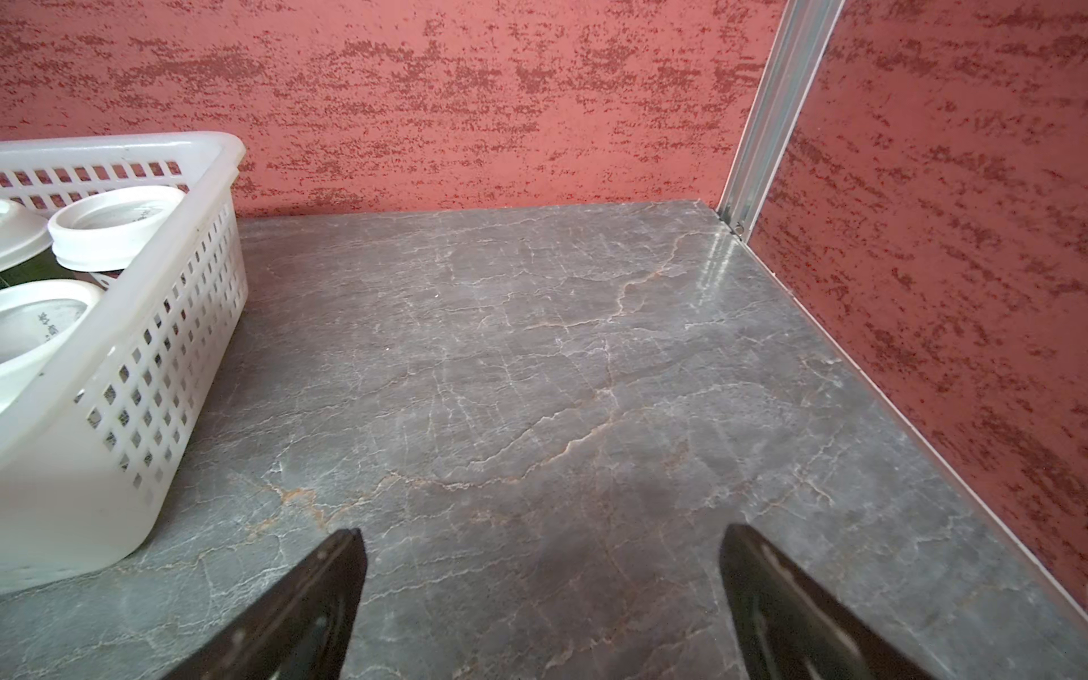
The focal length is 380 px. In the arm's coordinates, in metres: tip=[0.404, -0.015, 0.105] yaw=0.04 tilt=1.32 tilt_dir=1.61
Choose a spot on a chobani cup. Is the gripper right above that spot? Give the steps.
Chobani cup: at (88, 232)
Going straight down, the gripper lands at: (541, 654)
Gap right in the picture ~ -0.241 m
Gap up in the picture ~ 0.147 m
Picture right, in the arm's axes = (cos(yaw), sin(yaw)) = (cos(0.04), sin(0.04)) = (0.999, 0.040)
Picture up, in the arm's axes = (-sin(yaw), cos(yaw)) = (-0.040, 0.999)
Move = gap right * picture right + gap up * picture up = -0.241 * (0.999, 0.040) + 0.147 * (-0.040, 0.999) = (-0.247, 0.137) m
Goal = tip + move = (0.404, -0.015) + (-0.247, 0.137) = (0.157, 0.122) m
Length of the move = sqrt((-0.247)**2 + 0.137**2) = 0.282 m
Lined up (within 0.02 m)? 0.282 >= 0.02, so no
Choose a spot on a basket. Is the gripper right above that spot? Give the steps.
Basket: at (96, 428)
Going straight down, the gripper lands at: (541, 654)
Gap right in the picture ~ -0.164 m
Gap up in the picture ~ 0.046 m
Picture right, in the arm's axes = (cos(yaw), sin(yaw)) = (cos(0.04), sin(0.04)) = (0.999, 0.040)
Picture up, in the arm's axes = (-sin(yaw), cos(yaw)) = (-0.040, 0.999)
Move = gap right * picture right + gap up * picture up = -0.164 * (0.999, 0.040) + 0.046 * (-0.040, 0.999) = (-0.166, 0.039) m
Goal = tip + move = (0.404, -0.015) + (-0.166, 0.039) = (0.238, 0.024) m
Length of the move = sqrt((-0.166)**2 + 0.039**2) = 0.171 m
Lined up (within 0.02 m)? 0.171 >= 0.02, so no
